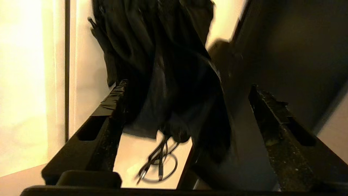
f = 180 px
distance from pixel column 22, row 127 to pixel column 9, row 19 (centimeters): 16.2
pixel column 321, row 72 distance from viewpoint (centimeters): 35.5
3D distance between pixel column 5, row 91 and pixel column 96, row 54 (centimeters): 17.0
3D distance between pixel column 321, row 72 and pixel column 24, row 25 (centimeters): 50.9
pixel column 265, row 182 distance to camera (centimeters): 46.0
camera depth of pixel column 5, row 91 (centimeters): 24.0
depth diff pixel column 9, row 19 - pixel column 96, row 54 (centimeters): 3.0
